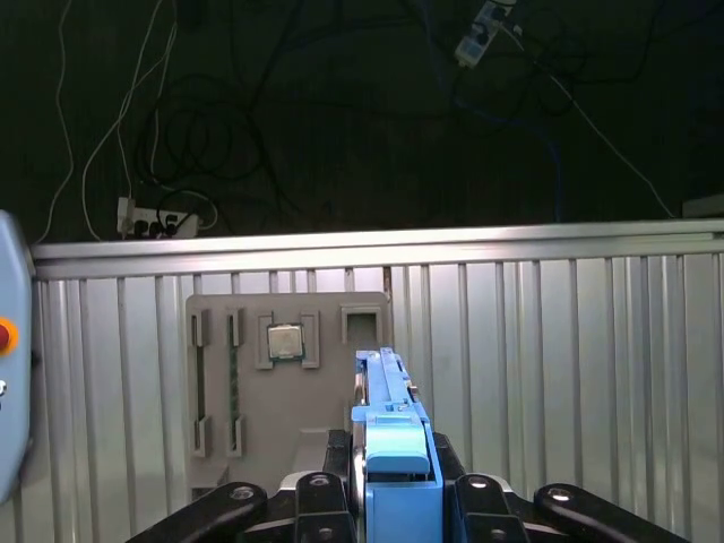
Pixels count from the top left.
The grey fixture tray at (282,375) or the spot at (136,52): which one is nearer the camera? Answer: The grey fixture tray at (282,375) is in front.
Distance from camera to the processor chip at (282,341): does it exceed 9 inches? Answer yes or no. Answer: Yes
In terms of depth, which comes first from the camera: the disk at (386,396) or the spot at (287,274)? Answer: The disk at (386,396), by the look of it.
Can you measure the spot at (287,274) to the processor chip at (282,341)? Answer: Just about 2.7 inches.
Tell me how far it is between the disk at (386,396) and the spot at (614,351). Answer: About 16.1 inches.
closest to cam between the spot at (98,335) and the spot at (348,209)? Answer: It looks like the spot at (98,335) is nearer.
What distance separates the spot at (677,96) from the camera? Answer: Around 51.9 inches.
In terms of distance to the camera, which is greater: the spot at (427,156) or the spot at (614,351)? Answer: I think the spot at (427,156).
